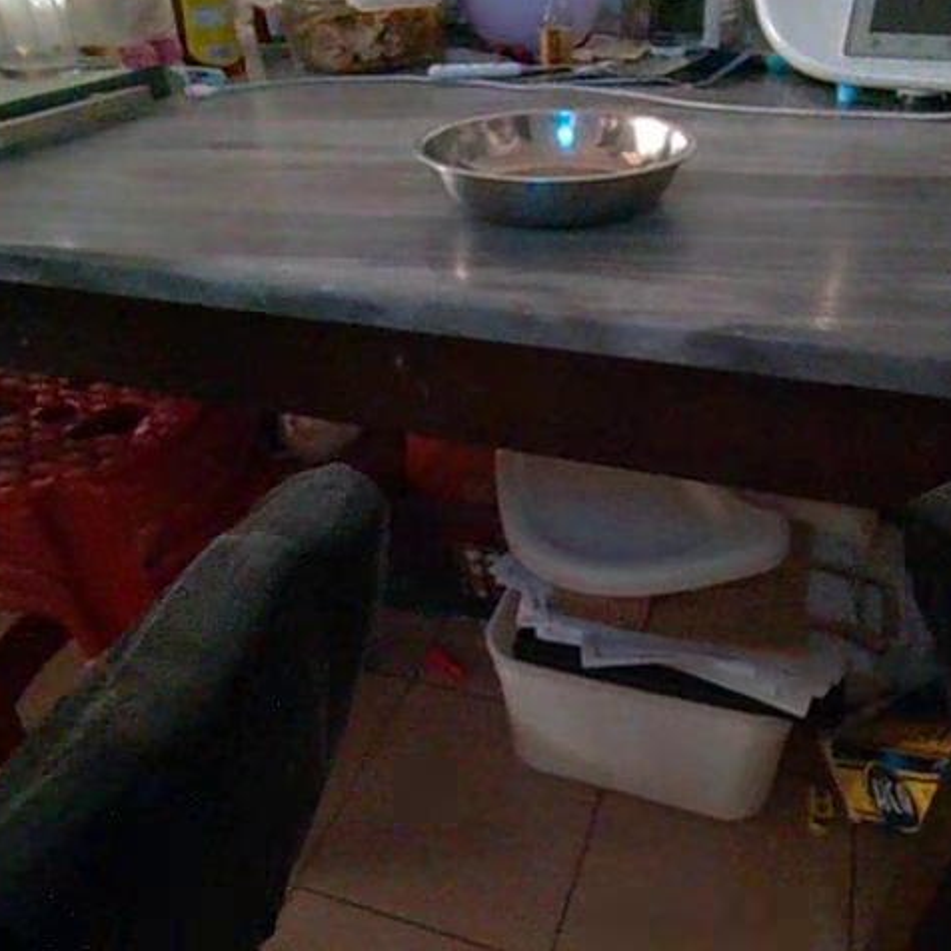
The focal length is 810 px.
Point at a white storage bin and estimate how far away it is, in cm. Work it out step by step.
Pixel: (702, 760)
Edges: (495, 666), (767, 794)
Size in the image = √((767 − 495)² + (794 − 666)²) = 301 px
Physical size ≈ 30.8 cm
Distance = focal length × physical size / size in the image = 810 × 30.8 / 301 = 82.9 cm
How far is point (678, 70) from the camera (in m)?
0.663
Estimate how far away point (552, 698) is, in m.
0.802
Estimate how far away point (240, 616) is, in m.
0.066
